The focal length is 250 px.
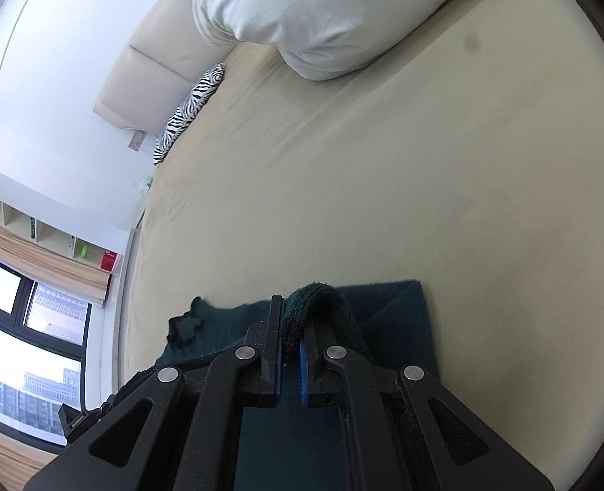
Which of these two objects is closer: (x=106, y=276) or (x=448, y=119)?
(x=448, y=119)

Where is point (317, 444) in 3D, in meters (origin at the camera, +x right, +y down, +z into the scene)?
(0.012, 0.132, 0.129)

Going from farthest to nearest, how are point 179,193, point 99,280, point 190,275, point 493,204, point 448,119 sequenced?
point 99,280 > point 179,193 > point 190,275 > point 448,119 > point 493,204

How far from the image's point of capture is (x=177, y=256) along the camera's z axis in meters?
0.419

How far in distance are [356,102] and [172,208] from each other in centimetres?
51.6

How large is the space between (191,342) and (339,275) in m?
0.216

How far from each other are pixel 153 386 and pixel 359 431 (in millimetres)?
61

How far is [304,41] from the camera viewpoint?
0.668ft

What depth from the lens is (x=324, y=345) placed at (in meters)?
0.089

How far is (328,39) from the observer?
0.647ft

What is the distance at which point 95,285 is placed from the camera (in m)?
1.885

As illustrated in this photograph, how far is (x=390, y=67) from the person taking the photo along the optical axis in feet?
0.687

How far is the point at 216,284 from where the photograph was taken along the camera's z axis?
0.290 m

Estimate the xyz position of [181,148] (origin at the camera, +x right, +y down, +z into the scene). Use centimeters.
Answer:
(-46.0, -37.4, 84.1)

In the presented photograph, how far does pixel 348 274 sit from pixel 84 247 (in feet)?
8.843

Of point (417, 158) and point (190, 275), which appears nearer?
point (417, 158)

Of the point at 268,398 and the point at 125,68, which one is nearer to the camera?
the point at 268,398

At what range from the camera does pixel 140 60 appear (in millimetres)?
906

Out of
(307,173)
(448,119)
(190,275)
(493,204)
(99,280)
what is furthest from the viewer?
(99,280)

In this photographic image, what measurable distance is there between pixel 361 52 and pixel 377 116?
98 mm

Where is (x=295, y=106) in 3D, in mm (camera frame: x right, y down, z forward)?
(-7, -196, 319)

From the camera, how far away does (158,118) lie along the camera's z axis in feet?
4.025

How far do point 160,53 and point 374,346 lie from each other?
158.4 centimetres
